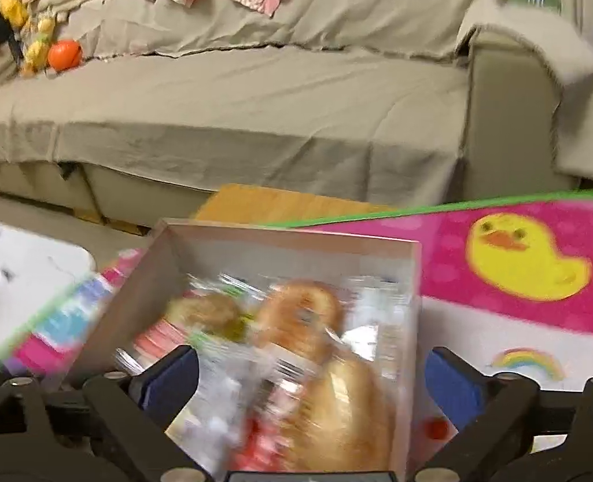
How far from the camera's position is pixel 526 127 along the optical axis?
2.106 feet

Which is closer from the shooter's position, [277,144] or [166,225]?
[166,225]

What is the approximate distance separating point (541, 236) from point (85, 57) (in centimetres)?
190.7

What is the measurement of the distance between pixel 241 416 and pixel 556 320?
25.1 centimetres

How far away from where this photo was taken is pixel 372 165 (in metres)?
0.802

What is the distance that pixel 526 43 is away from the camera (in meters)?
0.579

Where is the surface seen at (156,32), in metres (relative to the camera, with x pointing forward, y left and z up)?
(1.488, 0.551, 0.814)

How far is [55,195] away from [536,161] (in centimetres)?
141.9

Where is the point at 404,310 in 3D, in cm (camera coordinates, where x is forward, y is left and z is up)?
(27.9, -7.1, -4.6)

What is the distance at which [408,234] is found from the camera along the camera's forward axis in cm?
40.1

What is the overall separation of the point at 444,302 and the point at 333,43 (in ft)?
3.777

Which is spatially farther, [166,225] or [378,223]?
[378,223]

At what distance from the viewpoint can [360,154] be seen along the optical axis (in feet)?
2.622

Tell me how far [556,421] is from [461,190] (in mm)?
749

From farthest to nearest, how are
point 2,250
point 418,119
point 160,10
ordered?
point 160,10 > point 418,119 > point 2,250

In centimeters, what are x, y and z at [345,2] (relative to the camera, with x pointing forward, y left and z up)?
(119.4, -14.6, 74.3)

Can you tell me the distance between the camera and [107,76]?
1.317 meters

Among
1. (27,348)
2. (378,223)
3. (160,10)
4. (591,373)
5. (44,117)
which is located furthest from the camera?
(160,10)

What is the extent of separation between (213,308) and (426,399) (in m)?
0.158

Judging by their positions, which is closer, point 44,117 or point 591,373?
point 591,373

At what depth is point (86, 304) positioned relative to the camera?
34.9cm

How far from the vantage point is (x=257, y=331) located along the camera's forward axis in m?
0.274

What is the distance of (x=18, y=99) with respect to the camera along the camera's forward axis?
1.354 meters
